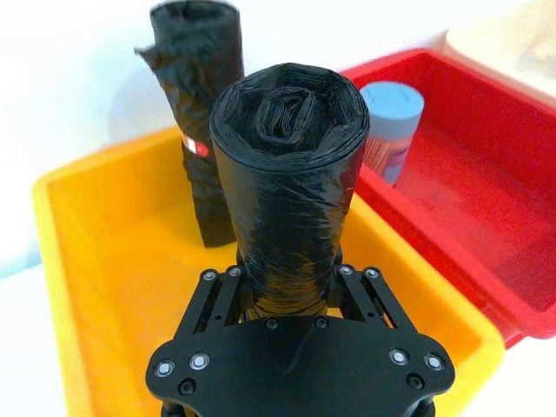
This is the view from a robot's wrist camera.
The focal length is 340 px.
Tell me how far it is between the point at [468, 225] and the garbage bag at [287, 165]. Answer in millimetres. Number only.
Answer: 254
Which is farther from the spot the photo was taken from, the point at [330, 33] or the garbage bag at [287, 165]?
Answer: point at [330, 33]
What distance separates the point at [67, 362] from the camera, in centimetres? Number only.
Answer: 15.2
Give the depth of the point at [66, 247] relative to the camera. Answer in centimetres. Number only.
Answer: 20.8
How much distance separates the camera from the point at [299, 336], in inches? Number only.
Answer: 4.3
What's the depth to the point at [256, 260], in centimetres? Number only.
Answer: 12.6
